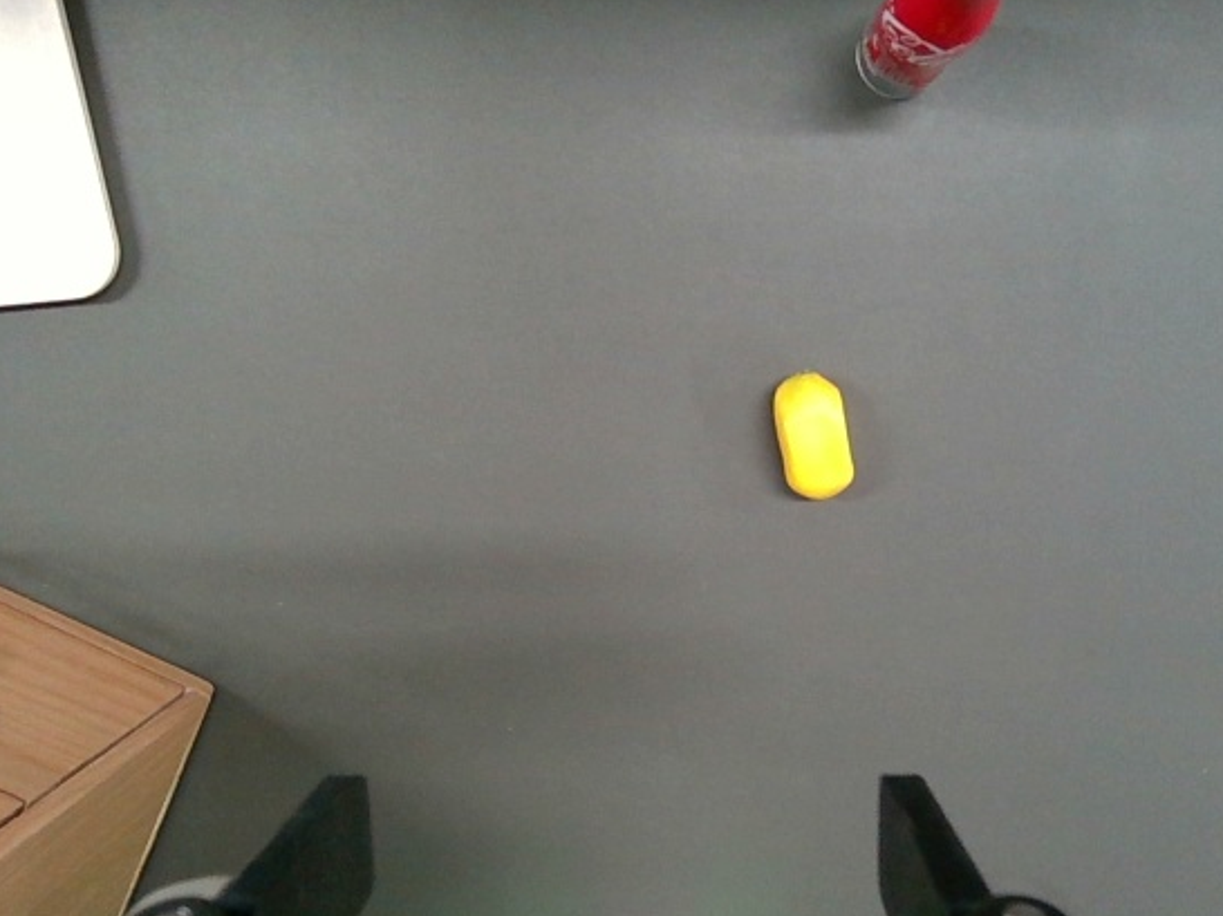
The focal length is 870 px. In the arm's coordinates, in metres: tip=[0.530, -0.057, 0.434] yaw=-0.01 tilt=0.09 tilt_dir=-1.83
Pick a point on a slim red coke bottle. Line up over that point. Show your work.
Slim red coke bottle: at (932, 19)
Where the gripper would land: (670, 437)
Gap right in the picture: about 0.131 m
Gap up in the picture: about 0.216 m
Picture right, in the arm's axes = (cos(yaw), sin(yaw)) = (cos(-0.01), sin(-0.01)) = (1.000, -0.010)
Picture up, in the arm's axes = (-sin(yaw), cos(yaw)) = (0.010, 1.000)
Move = gap right * picture right + gap up * picture up = 0.131 * (1.000, -0.010) + 0.216 * (0.010, 1.000) = (0.133, 0.215) m
New position = tip + move = (0.530, -0.057) + (0.133, 0.215) = (0.663, 0.158) m
Length of the move = sqrt(0.133^2 + 0.215^2) = 0.253 m
Lined up before moving (within 0.02 m)? 0.253 >= 0.02, so no
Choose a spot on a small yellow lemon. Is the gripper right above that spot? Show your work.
Small yellow lemon: at (811, 437)
Where the gripper would land: (670, 437)
Gap right in the picture: about 0.088 m
Gap up in the picture: about 0.004 m
Picture right, in the arm's axes = (cos(yaw), sin(yaw)) = (cos(-0.01), sin(-0.01)) = (1.000, -0.010)
Picture up, in the arm's axes = (-sin(yaw), cos(yaw)) = (0.010, 1.000)
Move = gap right * picture right + gap up * picture up = 0.088 * (1.000, -0.010) + 0.004 * (0.010, 1.000) = (0.088, 0.003) m
New position = tip + move = (0.530, -0.057) + (0.088, 0.003) = (0.618, -0.054) m
Length of the move = sqrt(0.088^2 + 0.003^2) = 0.088 m
Lined up (within 0.02 m)? 0.088 >= 0.02, so no
